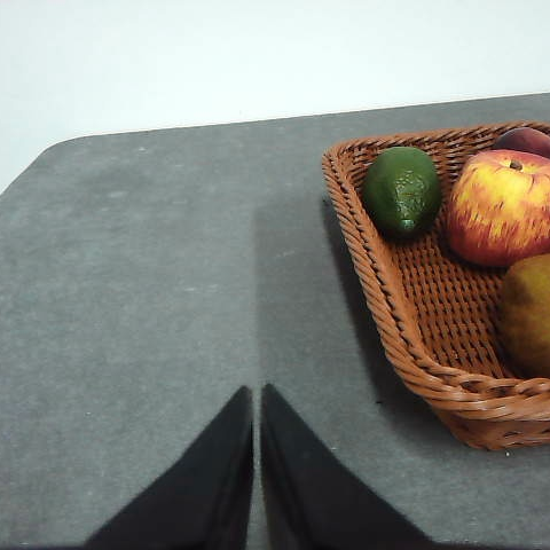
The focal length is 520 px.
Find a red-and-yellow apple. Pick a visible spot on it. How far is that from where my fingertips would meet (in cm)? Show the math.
Where the fingertips would meet: at (261, 400), depth ≈ 12.3 cm
Red-and-yellow apple: at (509, 197), depth ≈ 30.3 cm
Ahead = object depth - fingertip depth = 30.3 - 12.3 = 18.0 cm
Right of the fingertips ≈ 14.5 cm
Down from the fingertips ≈ -7.5 cm
Distance = √(ahead² + right² + down²) = √(18.0² + 14.5² + (-7.5)²) = 24.3 cm
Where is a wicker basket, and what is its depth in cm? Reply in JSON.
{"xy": [430, 300], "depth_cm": 32.2}
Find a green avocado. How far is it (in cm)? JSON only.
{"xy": [400, 191], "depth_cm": 35.6}
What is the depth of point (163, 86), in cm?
67.5
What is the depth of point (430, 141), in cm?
41.6
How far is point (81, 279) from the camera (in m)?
0.40
